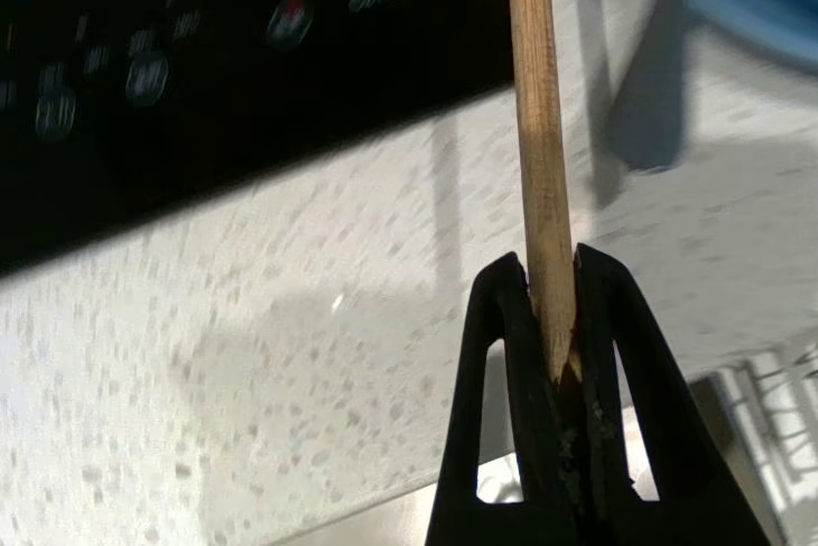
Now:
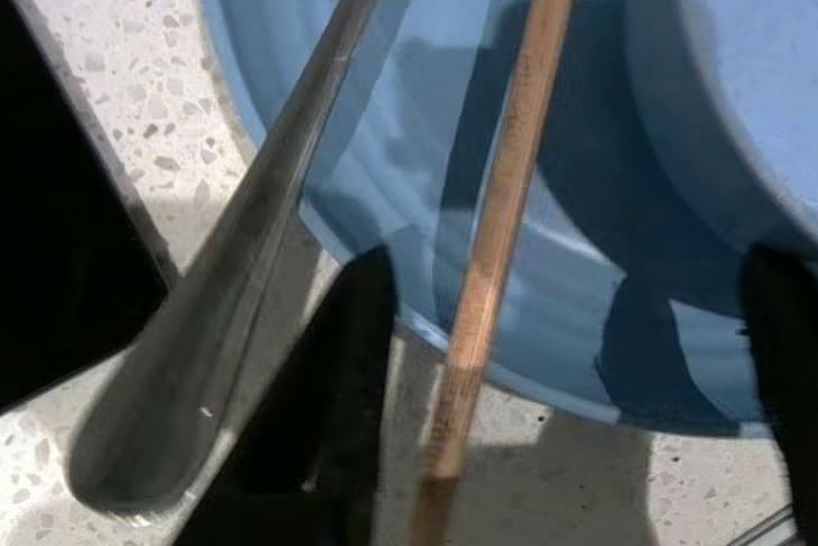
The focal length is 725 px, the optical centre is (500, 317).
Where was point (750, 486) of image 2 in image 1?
out of view
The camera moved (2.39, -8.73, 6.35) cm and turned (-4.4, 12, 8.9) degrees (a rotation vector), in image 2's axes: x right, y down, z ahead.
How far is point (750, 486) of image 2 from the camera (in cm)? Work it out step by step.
In image 1: out of view, so can't triangulate
Depth by eye: about 15.7 cm
